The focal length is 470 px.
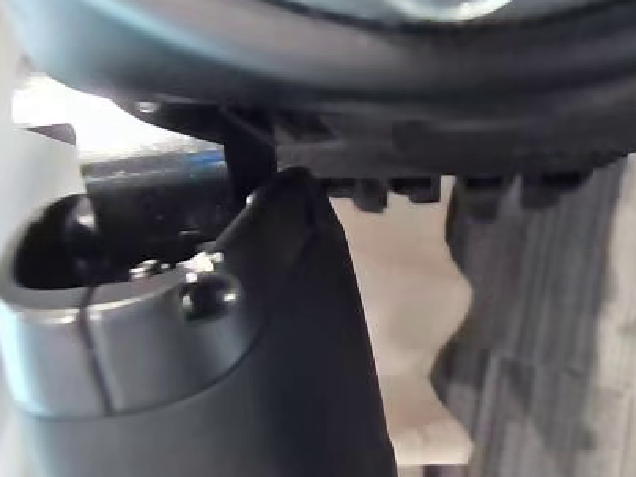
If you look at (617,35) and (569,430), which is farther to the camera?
(569,430)

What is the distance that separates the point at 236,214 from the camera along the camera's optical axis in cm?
6.3

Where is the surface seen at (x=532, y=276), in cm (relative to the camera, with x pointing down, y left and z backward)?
(4.8, -27.0, -56.5)

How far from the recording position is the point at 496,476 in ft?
1.923

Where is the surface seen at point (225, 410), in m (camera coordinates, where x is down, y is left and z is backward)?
(0.019, 0.010, -0.057)

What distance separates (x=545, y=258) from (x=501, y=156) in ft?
1.818

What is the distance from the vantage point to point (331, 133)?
65 mm

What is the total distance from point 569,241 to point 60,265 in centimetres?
58.4

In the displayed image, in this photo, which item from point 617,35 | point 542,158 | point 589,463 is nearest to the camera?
point 617,35

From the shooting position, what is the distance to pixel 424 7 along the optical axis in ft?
0.148

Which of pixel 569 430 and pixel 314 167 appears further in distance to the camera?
pixel 569 430

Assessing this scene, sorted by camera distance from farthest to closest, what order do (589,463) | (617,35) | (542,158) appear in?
(589,463)
(542,158)
(617,35)

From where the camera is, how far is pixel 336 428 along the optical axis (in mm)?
69

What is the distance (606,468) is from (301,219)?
2.056 feet

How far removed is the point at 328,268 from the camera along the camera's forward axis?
0.232 ft

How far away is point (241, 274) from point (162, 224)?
1.6 cm

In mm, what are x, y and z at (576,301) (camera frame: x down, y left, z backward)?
(78, -314, -536)

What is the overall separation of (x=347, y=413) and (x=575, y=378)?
0.574 meters

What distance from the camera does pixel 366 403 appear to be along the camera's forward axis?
0.078 metres

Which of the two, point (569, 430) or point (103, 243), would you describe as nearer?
point (103, 243)

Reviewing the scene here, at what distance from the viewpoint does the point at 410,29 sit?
4.7cm

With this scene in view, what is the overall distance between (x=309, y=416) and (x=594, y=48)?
0.056 m

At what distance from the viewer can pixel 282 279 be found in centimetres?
6.1
